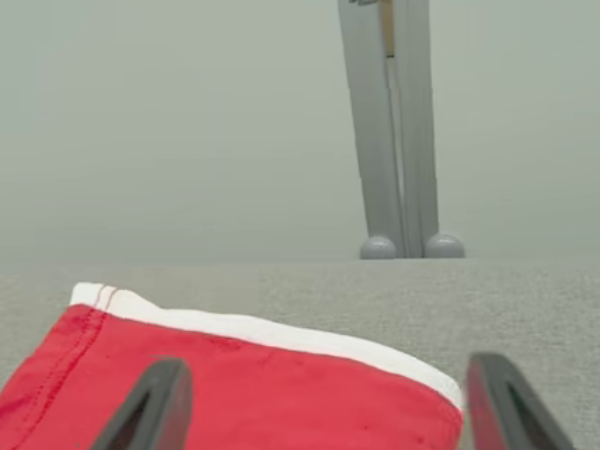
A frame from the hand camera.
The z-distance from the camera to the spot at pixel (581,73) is 61.9 centimeters.
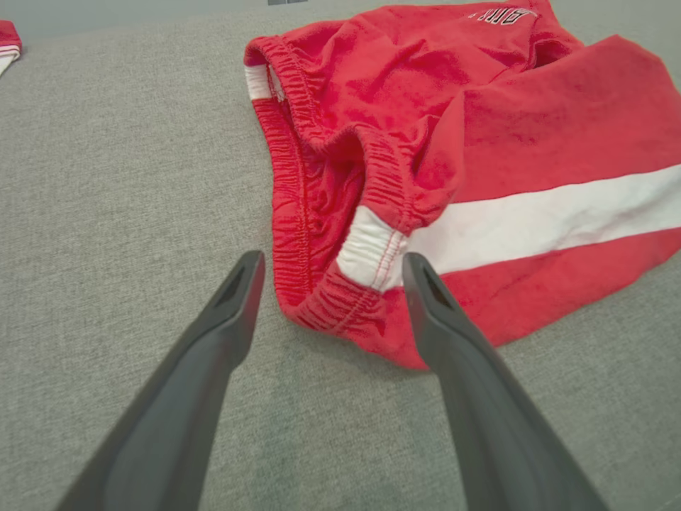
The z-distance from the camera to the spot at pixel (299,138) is 19.2 centimeters.
